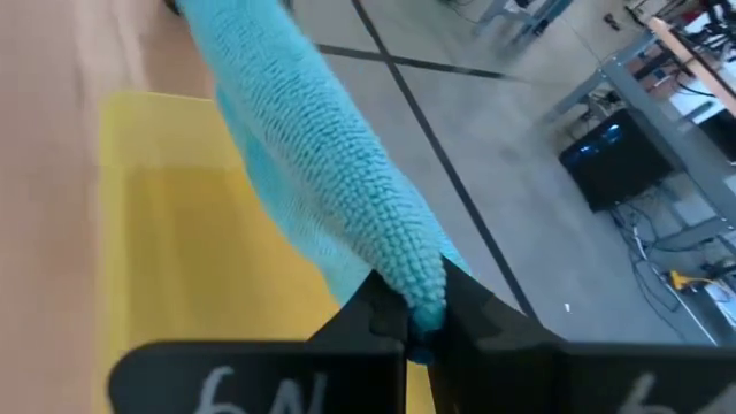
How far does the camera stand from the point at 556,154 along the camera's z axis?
2.535 m

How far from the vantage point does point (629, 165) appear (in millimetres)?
2179

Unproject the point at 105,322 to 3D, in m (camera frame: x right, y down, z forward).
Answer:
(-0.153, 0.068, 0.216)

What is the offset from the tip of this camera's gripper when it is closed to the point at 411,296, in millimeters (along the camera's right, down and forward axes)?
(-1, 1, -27)

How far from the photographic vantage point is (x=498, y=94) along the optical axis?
2616mm

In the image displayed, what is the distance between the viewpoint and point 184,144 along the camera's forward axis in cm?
30.1

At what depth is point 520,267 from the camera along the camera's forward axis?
174.1cm

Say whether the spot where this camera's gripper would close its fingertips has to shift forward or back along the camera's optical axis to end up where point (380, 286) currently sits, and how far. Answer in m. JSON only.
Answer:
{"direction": "back", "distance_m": 0.028}

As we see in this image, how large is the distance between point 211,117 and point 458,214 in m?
1.516

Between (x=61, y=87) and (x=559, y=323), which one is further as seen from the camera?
(x=559, y=323)

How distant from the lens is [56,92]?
272 mm

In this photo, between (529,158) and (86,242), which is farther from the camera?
(529,158)

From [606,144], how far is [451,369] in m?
2.675

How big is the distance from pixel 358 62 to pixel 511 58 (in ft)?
5.516

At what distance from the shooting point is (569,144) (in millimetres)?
2714

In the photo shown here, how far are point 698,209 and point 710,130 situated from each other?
5.610ft

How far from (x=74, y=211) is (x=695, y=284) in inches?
119.44

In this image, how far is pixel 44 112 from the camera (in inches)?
10.30

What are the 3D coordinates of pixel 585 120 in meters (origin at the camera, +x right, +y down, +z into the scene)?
(1.613, -0.639, 2.777)

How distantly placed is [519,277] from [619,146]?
1183mm

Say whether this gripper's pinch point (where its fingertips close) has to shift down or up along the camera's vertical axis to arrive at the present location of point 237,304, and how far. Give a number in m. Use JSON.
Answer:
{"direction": "down", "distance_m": 0.049}

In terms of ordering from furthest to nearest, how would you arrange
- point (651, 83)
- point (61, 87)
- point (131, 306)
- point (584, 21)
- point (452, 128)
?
point (584, 21)
point (651, 83)
point (452, 128)
point (61, 87)
point (131, 306)

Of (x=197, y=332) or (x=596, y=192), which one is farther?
(x=596, y=192)

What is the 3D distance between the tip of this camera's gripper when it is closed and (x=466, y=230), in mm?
1652

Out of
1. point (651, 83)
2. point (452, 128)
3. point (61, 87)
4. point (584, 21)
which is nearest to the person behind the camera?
point (61, 87)

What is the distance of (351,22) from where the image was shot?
2.241m

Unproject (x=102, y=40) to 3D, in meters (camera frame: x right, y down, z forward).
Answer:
(-0.225, -0.140, 0.314)
